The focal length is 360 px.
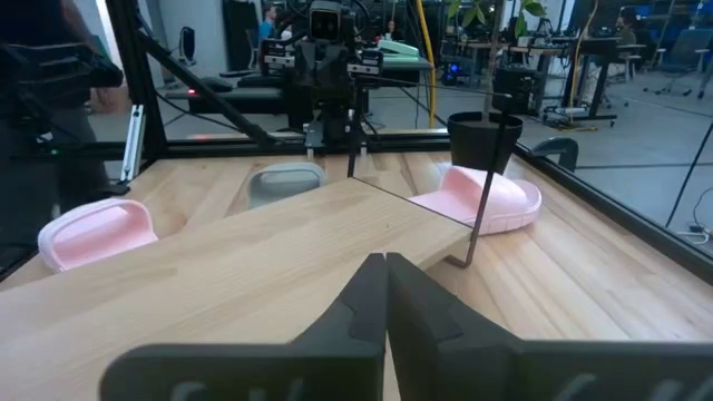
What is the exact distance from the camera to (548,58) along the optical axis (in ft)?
13.15

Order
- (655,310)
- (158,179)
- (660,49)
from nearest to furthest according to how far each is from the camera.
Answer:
(655,310) < (158,179) < (660,49)

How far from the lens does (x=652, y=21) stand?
3.95 m

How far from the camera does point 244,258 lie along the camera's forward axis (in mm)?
332

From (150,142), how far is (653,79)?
561.1 cm

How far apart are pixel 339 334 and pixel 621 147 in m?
4.01

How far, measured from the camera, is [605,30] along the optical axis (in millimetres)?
3782

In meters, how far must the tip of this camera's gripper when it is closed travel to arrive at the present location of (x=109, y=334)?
0.24

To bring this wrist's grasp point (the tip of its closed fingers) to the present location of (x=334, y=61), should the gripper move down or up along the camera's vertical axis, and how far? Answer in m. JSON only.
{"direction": "up", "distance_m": 0.221}

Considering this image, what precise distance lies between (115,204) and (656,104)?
5.81m

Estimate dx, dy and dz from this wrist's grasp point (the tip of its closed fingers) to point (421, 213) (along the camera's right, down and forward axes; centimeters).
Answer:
(6.6, -0.6, 30.2)

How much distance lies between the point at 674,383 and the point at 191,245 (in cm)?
37.0

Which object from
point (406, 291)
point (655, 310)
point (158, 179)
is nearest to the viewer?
point (406, 291)

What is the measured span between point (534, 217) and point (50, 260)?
21.59 inches

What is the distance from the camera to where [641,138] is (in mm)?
3430

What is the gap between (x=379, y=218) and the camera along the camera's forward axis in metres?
0.40

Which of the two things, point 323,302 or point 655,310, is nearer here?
point 323,302

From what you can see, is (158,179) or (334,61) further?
(158,179)

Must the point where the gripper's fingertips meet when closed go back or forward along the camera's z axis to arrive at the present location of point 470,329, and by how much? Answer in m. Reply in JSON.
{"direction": "back", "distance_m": 0.047}

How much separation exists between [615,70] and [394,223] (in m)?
4.91

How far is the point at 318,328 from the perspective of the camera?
0.206 ft

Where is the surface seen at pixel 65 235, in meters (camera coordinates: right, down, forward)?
(-0.300, 0.034, 0.371)

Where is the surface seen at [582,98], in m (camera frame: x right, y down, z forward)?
(2.559, -1.168, 4.012)

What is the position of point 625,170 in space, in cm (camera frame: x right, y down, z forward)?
(208.3, -24.3, 274.0)

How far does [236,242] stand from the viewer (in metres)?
0.36

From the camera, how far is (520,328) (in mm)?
313

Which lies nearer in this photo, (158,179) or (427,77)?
(158,179)
